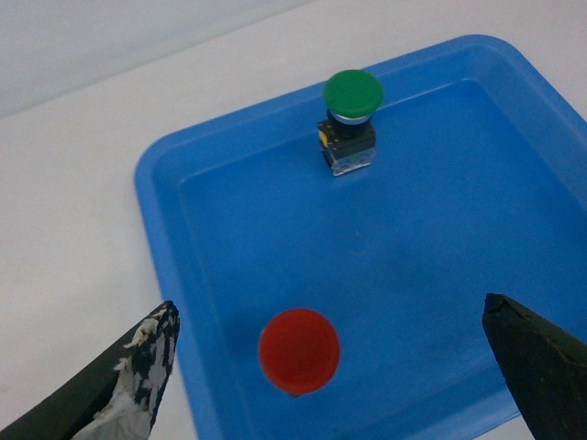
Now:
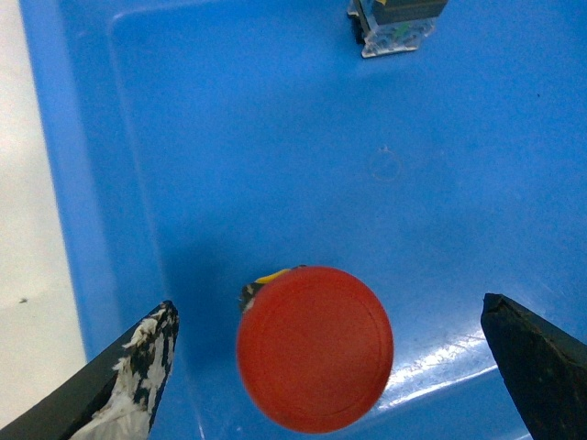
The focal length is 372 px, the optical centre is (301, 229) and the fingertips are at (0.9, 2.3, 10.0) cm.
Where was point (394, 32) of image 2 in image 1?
[350, 159]
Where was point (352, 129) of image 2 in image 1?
[333, 223]
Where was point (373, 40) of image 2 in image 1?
[337, 166]
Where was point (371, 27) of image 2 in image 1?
[333, 160]
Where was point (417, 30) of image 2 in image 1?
[365, 155]
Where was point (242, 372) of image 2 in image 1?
[262, 366]
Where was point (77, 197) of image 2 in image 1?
[172, 289]
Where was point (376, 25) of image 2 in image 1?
[335, 159]
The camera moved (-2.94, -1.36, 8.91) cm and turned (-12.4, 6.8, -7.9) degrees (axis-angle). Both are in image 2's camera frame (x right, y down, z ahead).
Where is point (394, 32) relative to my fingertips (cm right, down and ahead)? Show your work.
Same point in image 1: (350, 159)
Lens distortion: small
Corrected for the turn = (350, 159) rotated by (12.4, -6.8, 7.9) degrees = (323, 77)
Shift in x = 323 − 394 = -71 px
Pixels from centre = 323 − 301 = 22 px
Depth = (focal length × move right − pixels from centre × move ahead) / shift = (372 × (-2.94) − 22 × 8.91) / (-71) = (-1093.68 − 196.02) / (-71) = -1289.7 / (-71) = 18.2 cm
Right of the camera ≈ 4.6 cm
Down from the camera ≈ -9.8 cm
Offset = (right, down, depth) − fingertips = (4.6, -9.8, 18.2) − (0.9, 2.3, 10.0) = (3.7, -12.1, 8.2) cm
Between the fingers? no
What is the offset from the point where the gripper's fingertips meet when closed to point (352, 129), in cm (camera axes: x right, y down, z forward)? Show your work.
Same point in image 1: (333, 223)
Lens distortion: small
Corrected for the turn = (333, 223) rotated by (12.4, -6.8, 7.9) degrees = (295, 143)
Shift in x = 295 − 352 = -57 px
Pixels from centre = 295 − 301 = -6 px
Depth = (focal length × move right − pixels from centre × move ahead) / shift = (372 × (-2.94) − (-6) × 8.91) / (-57) = (-1093.68 − (-53.46)) / (-57) = -1040.22 / (-57) = 18.2 cm
Right of the camera = (x − centre x) × depth / focal length = (352 − 301) × 18.2 / 372 = 2.5 cm
Down from the camera = (y − centre y) × depth / focal length = (129 − 229) × 18.2 / 372 = -4.9 cm
Offset = (right, down, depth) − fingertips = (2.5, -4.9, 18.2) − (0.9, 2.3, 10.0) = (1.6, -7.2, 8.2) cm
Between the fingers? no
